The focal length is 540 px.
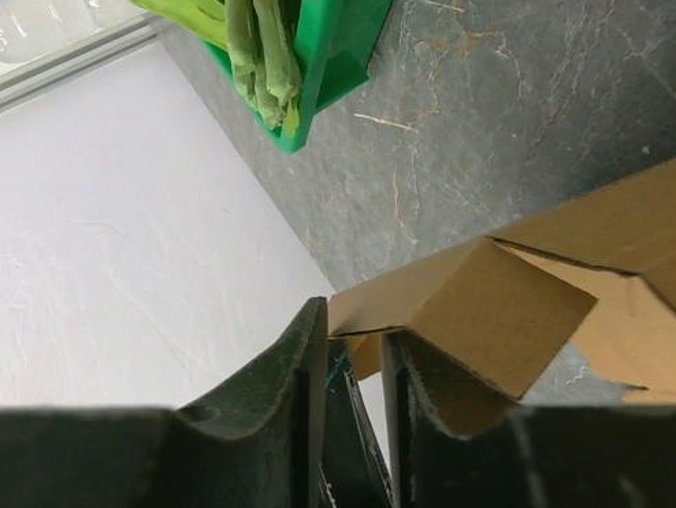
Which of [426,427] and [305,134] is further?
[305,134]

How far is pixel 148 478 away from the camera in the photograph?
33 mm

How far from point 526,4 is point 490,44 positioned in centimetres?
2.7

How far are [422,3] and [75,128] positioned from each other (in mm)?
639

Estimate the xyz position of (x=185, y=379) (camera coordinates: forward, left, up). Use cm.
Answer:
(69.3, 19.5, -16.1)

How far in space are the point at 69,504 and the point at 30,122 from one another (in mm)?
822

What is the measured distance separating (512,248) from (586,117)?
4.03 inches

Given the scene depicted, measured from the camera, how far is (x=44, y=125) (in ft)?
2.392

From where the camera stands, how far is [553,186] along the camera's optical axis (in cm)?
23.1

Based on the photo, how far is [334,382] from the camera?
0.697ft

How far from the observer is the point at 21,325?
0.673m

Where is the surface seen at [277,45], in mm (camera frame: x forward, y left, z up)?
(219, 25, 85)

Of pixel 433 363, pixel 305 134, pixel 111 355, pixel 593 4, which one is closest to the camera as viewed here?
pixel 433 363

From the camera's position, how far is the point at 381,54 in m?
0.287

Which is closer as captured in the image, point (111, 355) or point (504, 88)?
point (504, 88)

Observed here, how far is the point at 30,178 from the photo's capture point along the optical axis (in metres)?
0.711

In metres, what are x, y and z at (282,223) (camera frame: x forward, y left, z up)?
(0.756, 0.077, 0.042)

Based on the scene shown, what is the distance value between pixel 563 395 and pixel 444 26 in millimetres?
232

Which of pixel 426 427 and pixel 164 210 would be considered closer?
pixel 426 427

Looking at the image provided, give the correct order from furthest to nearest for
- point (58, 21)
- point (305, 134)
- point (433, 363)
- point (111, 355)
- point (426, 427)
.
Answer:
1. point (111, 355)
2. point (58, 21)
3. point (305, 134)
4. point (433, 363)
5. point (426, 427)

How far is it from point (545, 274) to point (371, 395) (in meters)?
0.624

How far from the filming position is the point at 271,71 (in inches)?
8.43

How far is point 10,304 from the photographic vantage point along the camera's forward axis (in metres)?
0.675
